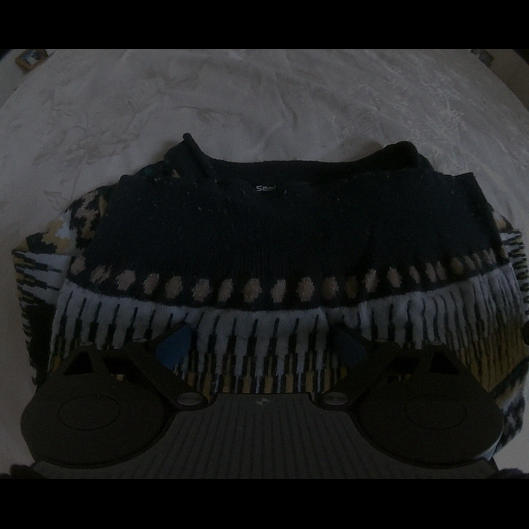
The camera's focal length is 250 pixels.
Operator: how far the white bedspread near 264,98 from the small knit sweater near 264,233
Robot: 14.5 cm.
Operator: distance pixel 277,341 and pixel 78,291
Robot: 11.3 cm.
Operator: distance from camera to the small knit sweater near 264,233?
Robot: 13.2 cm.
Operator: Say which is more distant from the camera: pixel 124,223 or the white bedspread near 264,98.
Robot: The white bedspread near 264,98.
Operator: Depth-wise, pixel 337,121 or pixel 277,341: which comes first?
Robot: Pixel 277,341.
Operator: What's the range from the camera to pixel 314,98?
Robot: 18.6 cm.
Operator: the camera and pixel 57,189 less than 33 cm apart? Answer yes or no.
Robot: Yes.
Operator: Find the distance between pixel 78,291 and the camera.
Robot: 11.1 cm.
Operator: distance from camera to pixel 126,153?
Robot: 16.4 cm.
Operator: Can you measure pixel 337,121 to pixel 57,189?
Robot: 25.3 cm.
